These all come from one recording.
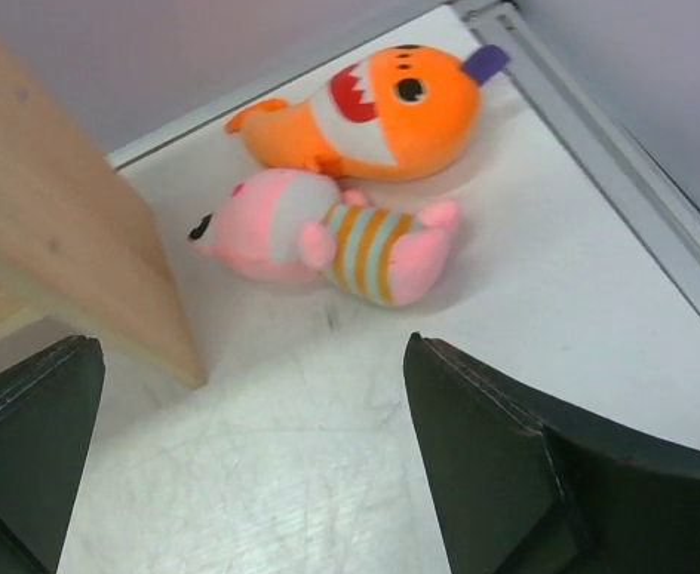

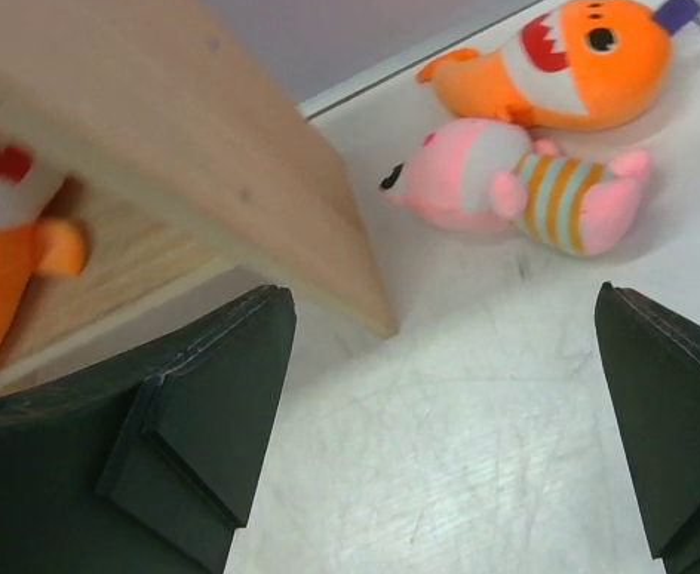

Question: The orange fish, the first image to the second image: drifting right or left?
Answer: right

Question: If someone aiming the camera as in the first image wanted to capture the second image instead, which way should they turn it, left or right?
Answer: left

